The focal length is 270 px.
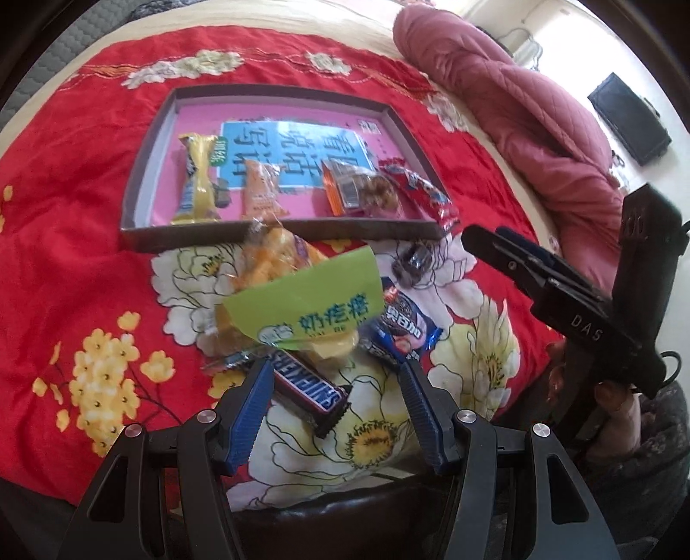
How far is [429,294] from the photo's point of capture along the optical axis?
0.24m

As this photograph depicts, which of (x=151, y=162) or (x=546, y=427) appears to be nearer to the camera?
(x=546, y=427)

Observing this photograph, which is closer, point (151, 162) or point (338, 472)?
point (338, 472)

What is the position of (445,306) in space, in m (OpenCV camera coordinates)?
(0.099, 0.010, 0.234)

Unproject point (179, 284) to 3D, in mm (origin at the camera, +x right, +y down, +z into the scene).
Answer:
(-109, -7, 159)

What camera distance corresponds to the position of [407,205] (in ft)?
0.89

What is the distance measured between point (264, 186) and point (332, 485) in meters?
0.23

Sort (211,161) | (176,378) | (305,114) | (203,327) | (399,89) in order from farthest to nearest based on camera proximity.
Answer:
(399,89) → (305,114) → (211,161) → (203,327) → (176,378)

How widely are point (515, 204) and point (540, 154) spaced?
8.68 inches

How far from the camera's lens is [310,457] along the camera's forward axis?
0.489 ft

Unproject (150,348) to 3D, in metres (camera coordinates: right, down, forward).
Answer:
(-0.122, 0.034, 0.138)

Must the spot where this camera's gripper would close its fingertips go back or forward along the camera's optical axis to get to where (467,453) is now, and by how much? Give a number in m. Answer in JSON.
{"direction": "back", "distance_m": 0.072}

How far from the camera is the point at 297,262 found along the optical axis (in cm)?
16.2

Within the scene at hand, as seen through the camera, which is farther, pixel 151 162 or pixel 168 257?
pixel 151 162

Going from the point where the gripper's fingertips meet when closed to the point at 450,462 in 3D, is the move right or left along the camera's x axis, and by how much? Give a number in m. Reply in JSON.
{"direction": "right", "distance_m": 0.033}

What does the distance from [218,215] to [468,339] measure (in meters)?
0.23

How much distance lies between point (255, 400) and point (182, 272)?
0.12m

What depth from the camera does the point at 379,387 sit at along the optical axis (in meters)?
0.18

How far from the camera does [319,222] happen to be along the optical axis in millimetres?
189

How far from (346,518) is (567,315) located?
0.767 feet

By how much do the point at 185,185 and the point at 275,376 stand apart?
15.9 cm

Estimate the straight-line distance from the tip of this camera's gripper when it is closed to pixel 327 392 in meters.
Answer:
0.04

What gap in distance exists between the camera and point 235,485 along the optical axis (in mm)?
127

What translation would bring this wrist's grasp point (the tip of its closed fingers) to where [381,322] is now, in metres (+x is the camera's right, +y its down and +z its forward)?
(0.029, -0.016, 0.051)

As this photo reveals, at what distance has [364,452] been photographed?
164 mm

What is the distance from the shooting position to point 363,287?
5.24 inches

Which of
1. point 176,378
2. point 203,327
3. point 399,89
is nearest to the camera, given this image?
point 176,378
